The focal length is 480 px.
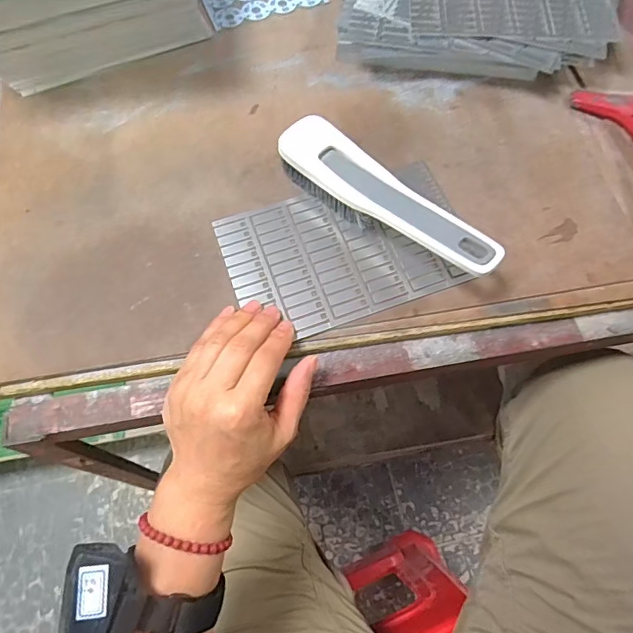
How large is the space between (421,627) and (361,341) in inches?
14.94

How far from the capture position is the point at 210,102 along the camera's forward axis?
0.445 m

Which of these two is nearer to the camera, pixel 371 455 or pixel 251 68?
pixel 251 68

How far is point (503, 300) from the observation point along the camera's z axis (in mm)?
363

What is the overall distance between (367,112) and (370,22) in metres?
0.088

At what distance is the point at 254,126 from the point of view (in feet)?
1.425

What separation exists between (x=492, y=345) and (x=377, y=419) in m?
0.498

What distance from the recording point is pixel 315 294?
365mm

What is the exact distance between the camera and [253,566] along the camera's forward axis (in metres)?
0.463

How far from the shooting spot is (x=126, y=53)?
1.509 ft

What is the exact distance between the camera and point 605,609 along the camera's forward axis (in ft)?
1.159

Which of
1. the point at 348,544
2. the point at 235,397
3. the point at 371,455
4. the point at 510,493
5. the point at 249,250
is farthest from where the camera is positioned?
the point at 348,544

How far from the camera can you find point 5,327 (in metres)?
0.350

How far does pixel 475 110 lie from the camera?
1.455ft

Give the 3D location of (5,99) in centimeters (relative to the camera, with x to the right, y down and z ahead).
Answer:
(-29.1, -20.3, 44.6)

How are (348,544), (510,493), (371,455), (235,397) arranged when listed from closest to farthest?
1. (235,397)
2. (510,493)
3. (371,455)
4. (348,544)

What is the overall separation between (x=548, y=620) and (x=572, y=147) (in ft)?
1.309

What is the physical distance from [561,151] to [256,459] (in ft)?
1.213

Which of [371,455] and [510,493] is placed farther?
[371,455]

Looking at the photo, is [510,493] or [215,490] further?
[510,493]

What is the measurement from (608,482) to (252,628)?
330 millimetres

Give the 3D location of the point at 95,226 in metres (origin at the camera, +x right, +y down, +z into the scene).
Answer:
(-0.180, -0.073, 0.388)

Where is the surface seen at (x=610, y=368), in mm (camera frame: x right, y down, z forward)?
(258, 46, 418)
